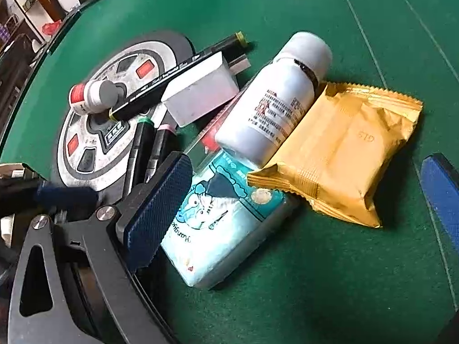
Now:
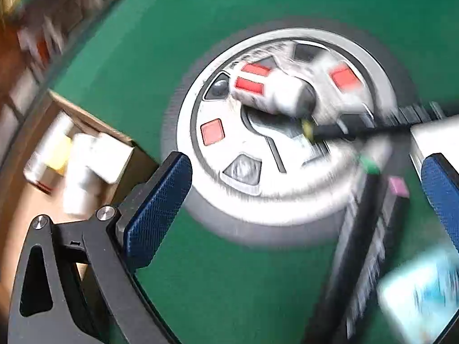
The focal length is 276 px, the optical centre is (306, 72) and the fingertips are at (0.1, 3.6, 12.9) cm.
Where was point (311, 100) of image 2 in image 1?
[122, 94]
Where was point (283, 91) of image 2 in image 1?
[93, 91]
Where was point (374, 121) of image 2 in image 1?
[149, 87]
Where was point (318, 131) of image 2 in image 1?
[114, 110]
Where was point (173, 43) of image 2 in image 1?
[57, 100]
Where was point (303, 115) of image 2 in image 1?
[113, 105]
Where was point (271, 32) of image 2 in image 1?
[109, 60]
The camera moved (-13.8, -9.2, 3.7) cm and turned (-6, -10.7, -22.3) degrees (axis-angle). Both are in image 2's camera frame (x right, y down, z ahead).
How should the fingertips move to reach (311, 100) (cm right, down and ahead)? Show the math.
In image 1: (122, 94)
Lens distortion: too large to triangulate
Estimated depth ~ 22.6 cm
Right of the camera = (x - centre x) * depth / focal length = (311 - 306) * 22.6 / 276 = 0.4 cm
Down from the camera = (y - centre y) * depth / focal length = (100 - 72) * 22.6 / 276 = 2.3 cm
Offset = (right, down, depth) - fingertips = (0.4, 2.3, 22.6) - (0.1, 3.6, 12.9) = (0.3, -1.3, 9.7) cm
Between the fingers? no
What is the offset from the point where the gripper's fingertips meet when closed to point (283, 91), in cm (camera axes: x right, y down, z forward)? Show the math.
In image 1: (93, 91)
Lens distortion: too large to triangulate
Estimated depth ~ 20.8 cm
Right of the camera = (x - centre x) * depth / focal length = (283 - 306) * 20.8 / 276 = -1.7 cm
Down from the camera = (y - centre y) * depth / focal length = (91 - 72) * 20.8 / 276 = 1.4 cm
Offset = (right, down, depth) - fingertips = (-1.7, 1.4, 20.8) - (0.1, 3.6, 12.9) = (-1.8, -2.2, 7.9) cm
Between the fingers? no
